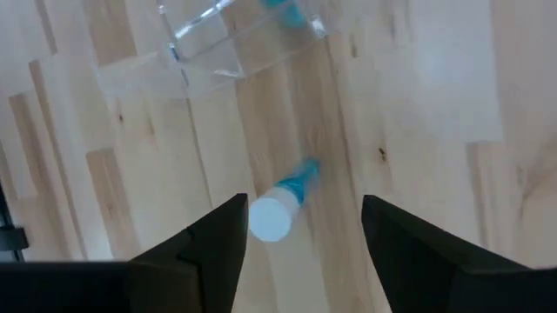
fingertip aim correction toward the white cap @ x=271, y=216 - Left by 1.4 centimetres, down by 1.8 centimetres.
forward TCP travel left to the white cap @ x=271, y=216 - 2.0 centimetres.
